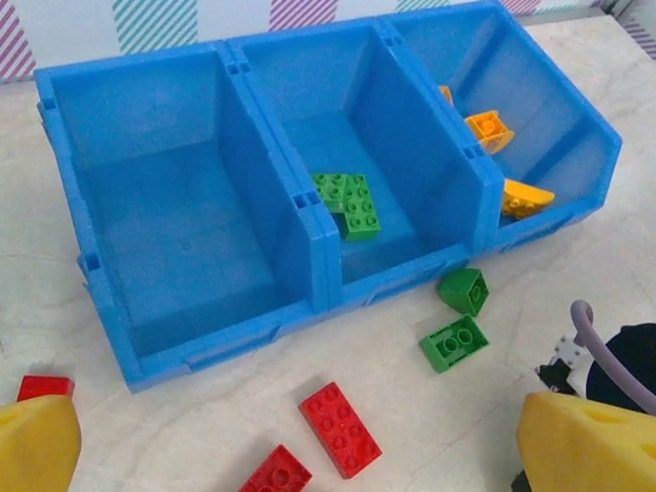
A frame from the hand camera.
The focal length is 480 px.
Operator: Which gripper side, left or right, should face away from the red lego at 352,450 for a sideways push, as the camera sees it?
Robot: left
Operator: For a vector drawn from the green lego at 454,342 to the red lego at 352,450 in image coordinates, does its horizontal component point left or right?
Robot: left
